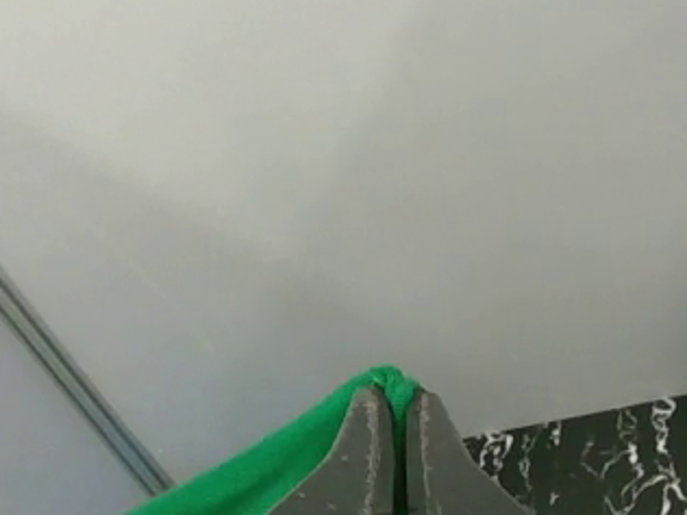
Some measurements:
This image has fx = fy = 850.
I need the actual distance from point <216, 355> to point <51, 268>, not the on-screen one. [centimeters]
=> about 23.8 centimeters
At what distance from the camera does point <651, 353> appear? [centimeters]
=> about 95.5 centimeters
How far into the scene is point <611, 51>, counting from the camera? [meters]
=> about 0.777 meters
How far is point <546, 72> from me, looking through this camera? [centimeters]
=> about 80.6 centimeters
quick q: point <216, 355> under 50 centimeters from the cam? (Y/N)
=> N
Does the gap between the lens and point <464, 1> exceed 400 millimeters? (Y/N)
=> Y
